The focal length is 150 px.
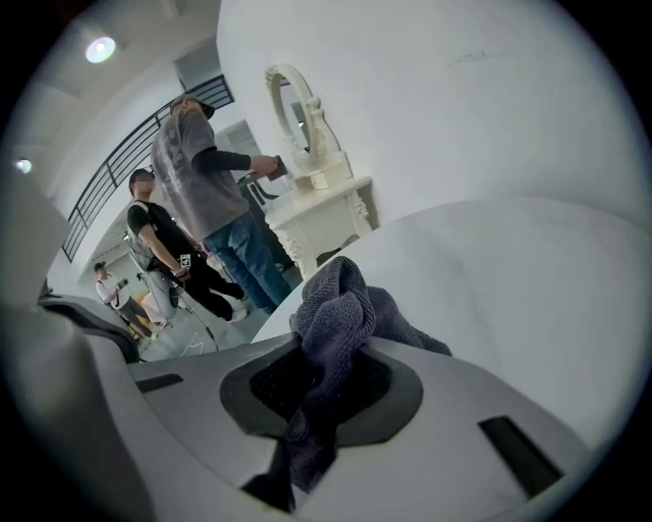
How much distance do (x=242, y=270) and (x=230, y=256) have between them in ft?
0.407

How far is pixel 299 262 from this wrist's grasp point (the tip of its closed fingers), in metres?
0.534

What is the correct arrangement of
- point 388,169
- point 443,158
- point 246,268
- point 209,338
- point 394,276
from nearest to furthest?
point 394,276 < point 443,158 < point 388,169 < point 246,268 < point 209,338

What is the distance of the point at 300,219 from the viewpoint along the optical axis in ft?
1.836

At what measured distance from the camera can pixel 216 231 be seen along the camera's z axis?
0.669 m

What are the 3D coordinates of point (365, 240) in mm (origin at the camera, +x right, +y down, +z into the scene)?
(57, -29, 223)

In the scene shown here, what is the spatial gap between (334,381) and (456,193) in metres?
0.486

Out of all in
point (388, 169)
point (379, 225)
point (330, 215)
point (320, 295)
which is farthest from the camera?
point (379, 225)

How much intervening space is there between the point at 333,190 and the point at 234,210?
0.486m

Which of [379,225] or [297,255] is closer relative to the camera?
[297,255]

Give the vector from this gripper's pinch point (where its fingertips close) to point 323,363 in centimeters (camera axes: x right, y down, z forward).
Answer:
(0.5, 0.4, -3.1)

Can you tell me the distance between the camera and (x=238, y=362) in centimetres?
5.6

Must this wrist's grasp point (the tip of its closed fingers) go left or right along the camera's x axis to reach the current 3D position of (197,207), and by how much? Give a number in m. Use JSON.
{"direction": "left", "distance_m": 0.594}

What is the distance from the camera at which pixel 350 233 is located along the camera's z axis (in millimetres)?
693

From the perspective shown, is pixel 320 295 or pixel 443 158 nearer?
pixel 320 295

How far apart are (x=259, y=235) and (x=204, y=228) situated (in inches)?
11.13

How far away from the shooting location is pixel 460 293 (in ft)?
0.349

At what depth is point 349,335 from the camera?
75 mm

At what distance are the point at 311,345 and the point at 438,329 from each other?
0.095 metres

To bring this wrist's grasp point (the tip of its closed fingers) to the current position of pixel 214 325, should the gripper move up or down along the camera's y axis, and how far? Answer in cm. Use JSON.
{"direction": "down", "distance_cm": 69.8}

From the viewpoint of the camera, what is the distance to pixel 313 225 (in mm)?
594

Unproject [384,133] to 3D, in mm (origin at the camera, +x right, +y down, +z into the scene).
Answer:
(188, -411, 400)

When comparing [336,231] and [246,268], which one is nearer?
[336,231]

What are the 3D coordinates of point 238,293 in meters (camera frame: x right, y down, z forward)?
(-0.979, 0.373, 1.569)

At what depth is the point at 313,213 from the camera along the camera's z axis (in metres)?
0.575

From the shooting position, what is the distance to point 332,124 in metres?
0.570

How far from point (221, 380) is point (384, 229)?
0.241 metres
